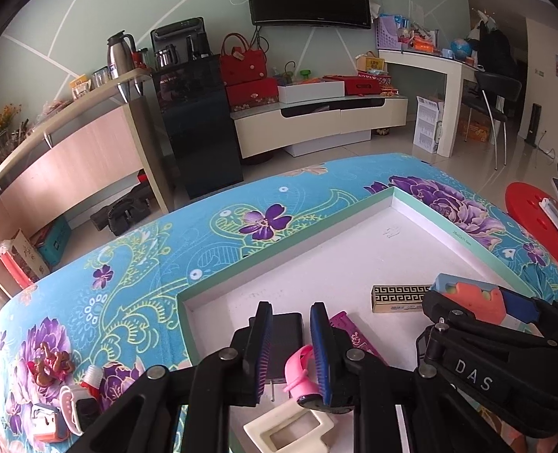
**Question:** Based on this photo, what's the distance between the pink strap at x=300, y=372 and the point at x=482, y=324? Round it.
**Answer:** Around 4 inches.

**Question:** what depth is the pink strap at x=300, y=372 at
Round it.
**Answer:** Around 5 inches.

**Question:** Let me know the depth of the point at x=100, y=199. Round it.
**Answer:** Around 50 inches.

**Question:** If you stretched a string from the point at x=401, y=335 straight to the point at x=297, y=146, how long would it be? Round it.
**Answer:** Around 54 inches.

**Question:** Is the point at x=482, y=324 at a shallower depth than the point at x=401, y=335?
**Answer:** Yes.

